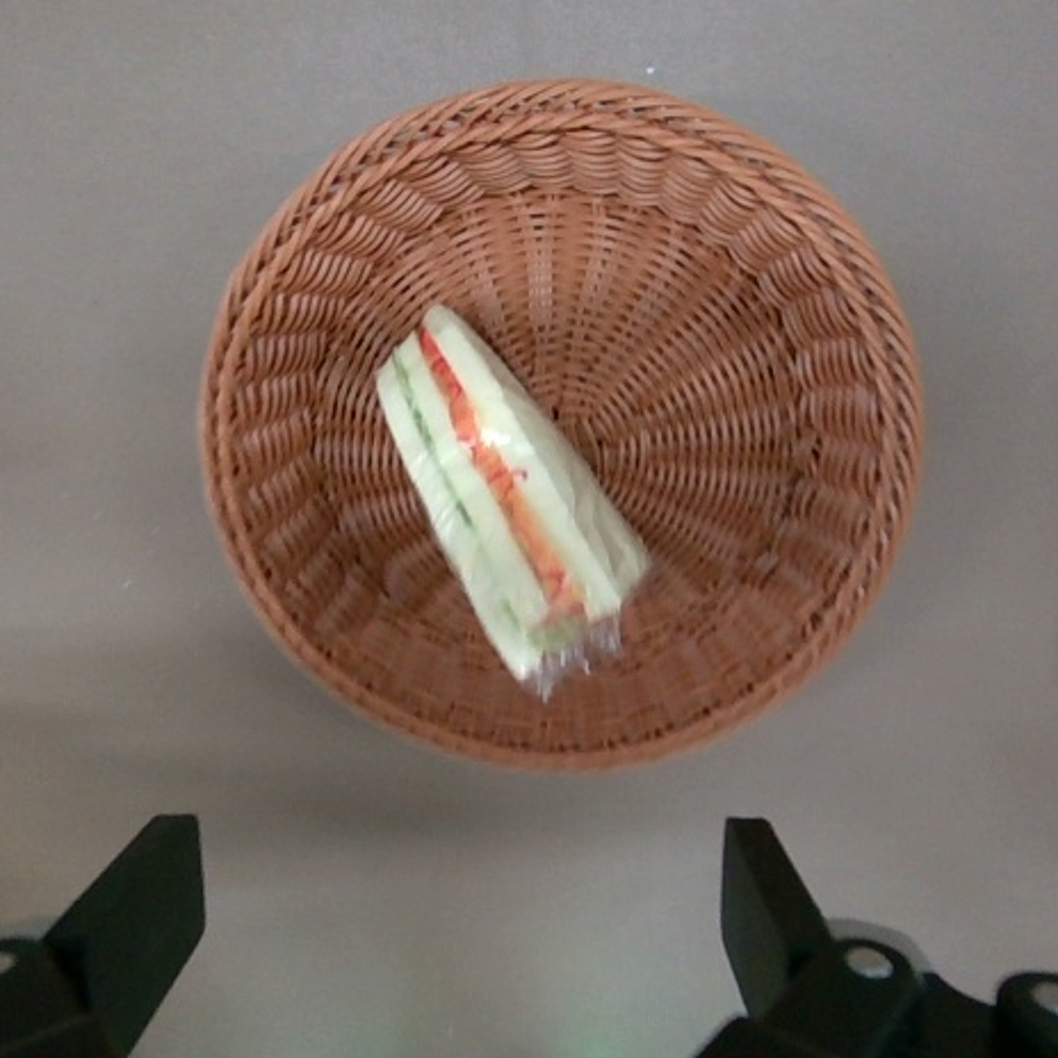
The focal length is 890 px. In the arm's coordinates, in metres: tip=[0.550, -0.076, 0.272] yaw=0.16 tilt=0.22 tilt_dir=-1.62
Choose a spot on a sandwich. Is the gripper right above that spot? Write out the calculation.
Sandwich: at (507, 500)
Where the gripper would land: (518, 521)
Offset right in the image ≈ -0.004 m
Offset up in the image ≈ 0.006 m
Image right, in the arm's axes = (cos(yaw), sin(yaw)) = (cos(0.16), sin(0.16)) = (0.987, 0.159)
Image up, in the arm's axes = (-sin(yaw), cos(yaw)) = (-0.159, 0.987)
Move = offset right × image right + offset up × image up = -0.004 × (0.987, 0.159) + 0.006 × (-0.159, 0.987) = (-0.005, 0.005) m
Goal = tip + move = (0.550, -0.076) + (-0.005, 0.005) = (0.545, -0.071) m
Length of the move = √((-0.005)² + 0.005²) = 0.007 m
Lined up (within 0.02 m)? 0.007 < 0.02, so yes
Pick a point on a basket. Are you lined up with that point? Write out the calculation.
Basket: at (778, 329)
Where the gripper would land: (518, 521)
Offset right in the image ≈ 0.107 m
Offset up in the image ≈ 0.055 m
Image right, in the arm's axes = (cos(yaw), sin(yaw)) = (cos(0.16), sin(0.16)) = (0.987, 0.159)
Image up, in the arm's axes = (-sin(yaw), cos(yaw)) = (-0.159, 0.987)
Move = offset right × image right + offset up × image up = 0.107 × (0.987, 0.159) + 0.055 × (-0.159, 0.987) = (0.097, 0.071) m
Goal = tip + move = (0.550, -0.076) + (0.097, 0.071) = (0.647, -0.005) m
Length of the move = √(0.097² + 0.071²) = 0.120 m
Lined up (within 0.02 m)? 0.120 ≥ 0.02, so no
